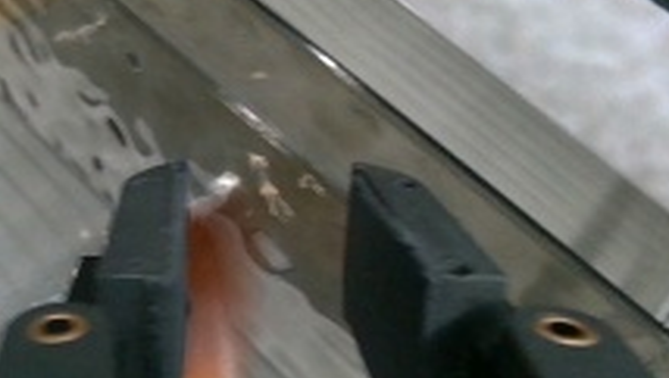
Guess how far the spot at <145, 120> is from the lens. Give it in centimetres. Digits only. 17.2
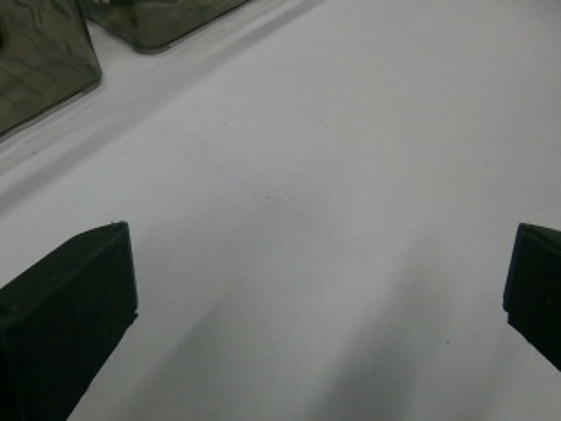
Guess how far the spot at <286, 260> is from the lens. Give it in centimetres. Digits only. 13.5
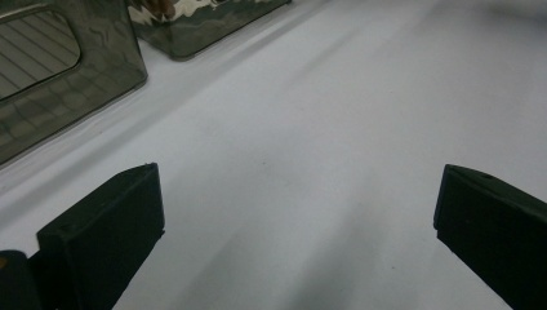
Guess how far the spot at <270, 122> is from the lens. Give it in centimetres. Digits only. 17.7
